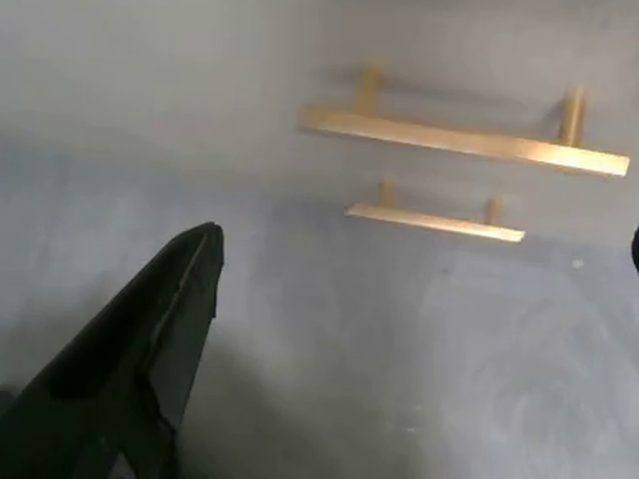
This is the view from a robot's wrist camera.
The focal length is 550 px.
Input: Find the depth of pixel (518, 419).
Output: Around 596 millimetres.
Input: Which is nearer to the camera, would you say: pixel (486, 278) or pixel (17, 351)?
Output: Pixel (486, 278).
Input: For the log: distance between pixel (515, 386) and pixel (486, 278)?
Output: Around 130 millimetres.
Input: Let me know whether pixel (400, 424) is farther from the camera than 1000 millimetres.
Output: No.
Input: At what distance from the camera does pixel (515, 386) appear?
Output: Around 598 millimetres.
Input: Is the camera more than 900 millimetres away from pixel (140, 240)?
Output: No.
